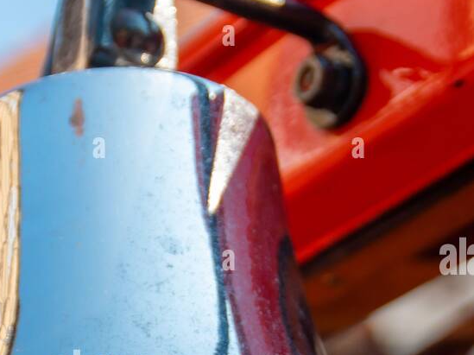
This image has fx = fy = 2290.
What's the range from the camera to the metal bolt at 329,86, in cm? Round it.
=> 100 centimetres
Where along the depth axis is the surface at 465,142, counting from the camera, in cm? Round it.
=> 96 centimetres
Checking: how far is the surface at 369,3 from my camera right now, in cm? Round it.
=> 99 centimetres
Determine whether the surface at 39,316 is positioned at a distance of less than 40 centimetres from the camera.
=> no
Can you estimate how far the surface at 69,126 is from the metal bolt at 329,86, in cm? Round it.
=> 16 centimetres
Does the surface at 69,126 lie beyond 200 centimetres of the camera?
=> no
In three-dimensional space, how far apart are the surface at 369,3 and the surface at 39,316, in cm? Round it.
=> 24 centimetres
